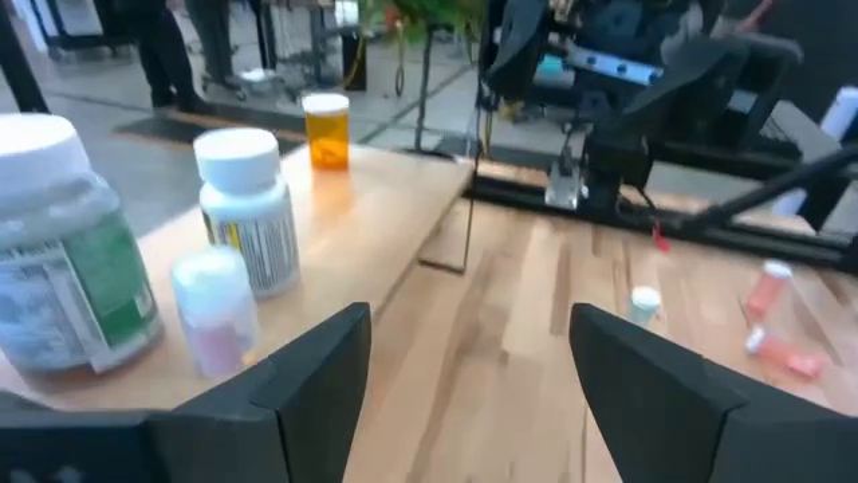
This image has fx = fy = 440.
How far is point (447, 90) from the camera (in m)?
4.200
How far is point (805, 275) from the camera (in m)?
0.602
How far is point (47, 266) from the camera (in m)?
0.174
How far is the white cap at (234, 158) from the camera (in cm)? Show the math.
Physical size ≈ 4.2 cm
Opposite edges: (198, 163), (279, 154)
Size in pixels = √((279 − 198)² + (163 − 154)²) = 81 px
Distance = focal length × physical size / size in pixels = 440 × 4.2 / 81 = 22.8 cm
